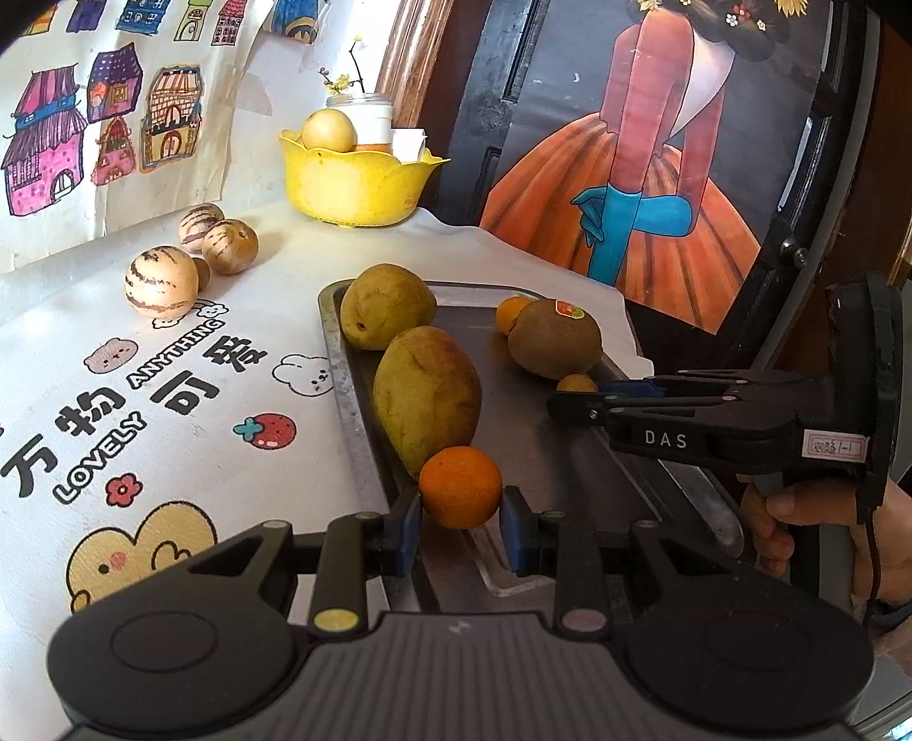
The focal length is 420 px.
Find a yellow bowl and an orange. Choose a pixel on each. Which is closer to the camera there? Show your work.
Yellow bowl: at (349, 188), depth ≈ 40.3 cm
Orange: at (460, 482), depth ≈ 14.1 cm
Compare the depths: 14.1 < 40.3
Closer: orange
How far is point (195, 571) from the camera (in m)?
0.070
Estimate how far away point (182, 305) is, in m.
0.225
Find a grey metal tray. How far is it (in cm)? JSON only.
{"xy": [565, 469], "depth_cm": 22.2}
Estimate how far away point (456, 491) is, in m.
0.140
